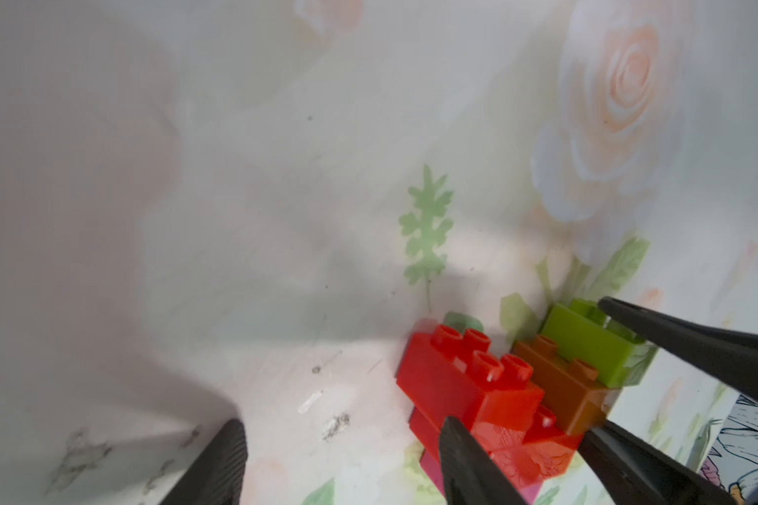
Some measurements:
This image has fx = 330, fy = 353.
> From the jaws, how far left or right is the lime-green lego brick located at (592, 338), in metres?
For the lime-green lego brick located at (592, 338): 0.105 metres to the right.
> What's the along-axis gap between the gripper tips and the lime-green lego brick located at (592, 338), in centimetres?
4.8 centimetres.
